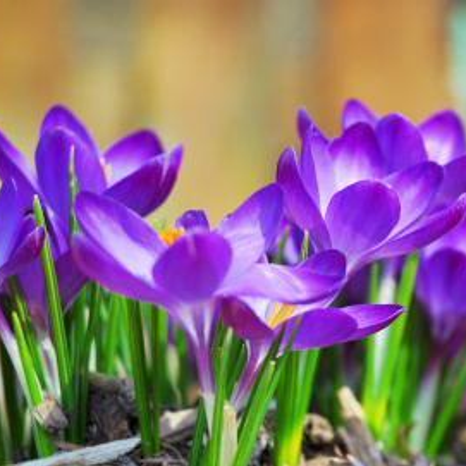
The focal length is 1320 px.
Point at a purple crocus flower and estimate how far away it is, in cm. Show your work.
Location: (193, 262)
Edge pixels: (73, 245), (337, 286)
Span in the image = sqrt((337 - 73)^2 + (286 - 245)^2) = 267 px
Actual span ≈ 6.0 cm
Depth = focal length * actual span / span in the image = 1320 * 6.0 / 267 = 29.7 cm
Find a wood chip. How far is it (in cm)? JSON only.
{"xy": [78, 458], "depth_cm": 33.8}
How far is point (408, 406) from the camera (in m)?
0.422
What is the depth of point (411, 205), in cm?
34.3
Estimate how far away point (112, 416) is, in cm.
36.3
